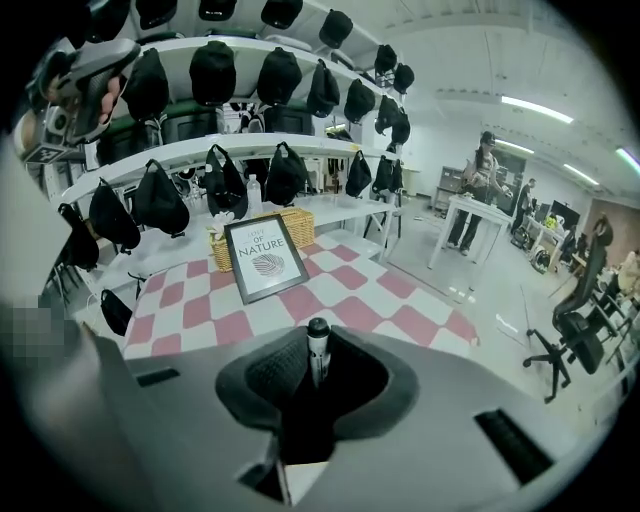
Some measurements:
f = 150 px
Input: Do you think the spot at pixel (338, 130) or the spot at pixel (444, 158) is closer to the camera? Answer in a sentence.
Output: Between the spot at pixel (444, 158) and the spot at pixel (338, 130), the nearer to the camera turns out to be the spot at pixel (338, 130).
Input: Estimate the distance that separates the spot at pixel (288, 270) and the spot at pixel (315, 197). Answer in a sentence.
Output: The distance separating the spot at pixel (288, 270) and the spot at pixel (315, 197) is roughly 1.12m.
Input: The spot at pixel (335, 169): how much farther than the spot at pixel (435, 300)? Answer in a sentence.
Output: Relative to the spot at pixel (435, 300), the spot at pixel (335, 169) is further back by 1.27m.
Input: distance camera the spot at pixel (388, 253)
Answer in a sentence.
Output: The estimated depth of the spot at pixel (388, 253) from the camera is 1.72m.
